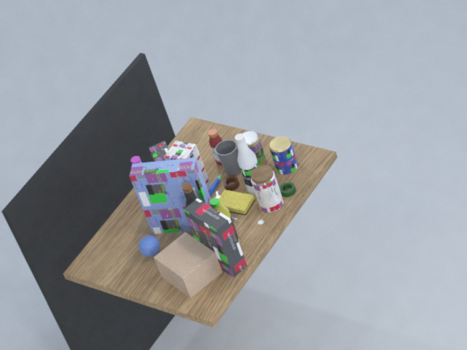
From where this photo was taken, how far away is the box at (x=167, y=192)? 4.83 metres.
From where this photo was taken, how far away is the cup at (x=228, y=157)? 5.00 metres.
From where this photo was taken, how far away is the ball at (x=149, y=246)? 4.85 metres.
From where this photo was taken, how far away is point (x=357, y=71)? 6.52 metres.
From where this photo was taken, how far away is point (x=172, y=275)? 4.73 metres.
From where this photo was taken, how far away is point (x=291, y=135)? 6.33 metres.
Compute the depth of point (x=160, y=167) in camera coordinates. 4.79 metres.
